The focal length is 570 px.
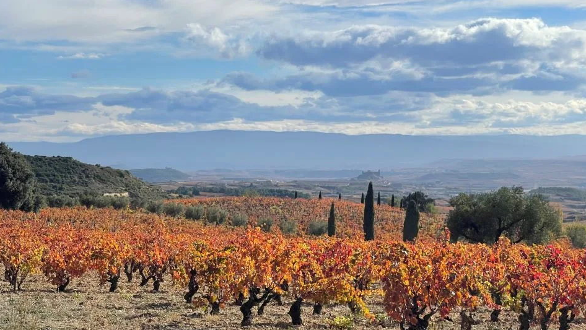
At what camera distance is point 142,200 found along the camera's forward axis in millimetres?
62542

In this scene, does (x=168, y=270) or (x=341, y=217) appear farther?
(x=341, y=217)

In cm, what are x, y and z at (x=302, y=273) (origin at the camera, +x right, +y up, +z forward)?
(28, -316, 1663)

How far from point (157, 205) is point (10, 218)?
1882 cm

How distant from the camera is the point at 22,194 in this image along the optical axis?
45872 millimetres

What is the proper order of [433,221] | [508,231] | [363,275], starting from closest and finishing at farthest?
1. [363,275]
2. [508,231]
3. [433,221]

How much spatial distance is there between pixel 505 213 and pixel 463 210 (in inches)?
128

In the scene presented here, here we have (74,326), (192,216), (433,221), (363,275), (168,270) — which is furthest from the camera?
(433,221)

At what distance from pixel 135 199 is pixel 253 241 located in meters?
48.7

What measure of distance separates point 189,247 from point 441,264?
10297 millimetres

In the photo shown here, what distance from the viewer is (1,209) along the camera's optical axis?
44854 millimetres

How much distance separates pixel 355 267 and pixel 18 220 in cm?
2772

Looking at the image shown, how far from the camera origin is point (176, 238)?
26041mm

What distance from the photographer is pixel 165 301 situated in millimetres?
20820

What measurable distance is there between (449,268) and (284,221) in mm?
44190

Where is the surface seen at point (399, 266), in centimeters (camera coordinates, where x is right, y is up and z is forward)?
(242, -230, 1299)

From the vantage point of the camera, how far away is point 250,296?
16702 millimetres

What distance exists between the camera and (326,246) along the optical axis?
64.7ft

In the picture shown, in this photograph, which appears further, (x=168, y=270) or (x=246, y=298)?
(x=168, y=270)

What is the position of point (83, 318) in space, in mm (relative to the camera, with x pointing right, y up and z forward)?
(-6102, -4472, 16620)

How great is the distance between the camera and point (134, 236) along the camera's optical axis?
2739 cm

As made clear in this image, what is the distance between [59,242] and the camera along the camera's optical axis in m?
23.6
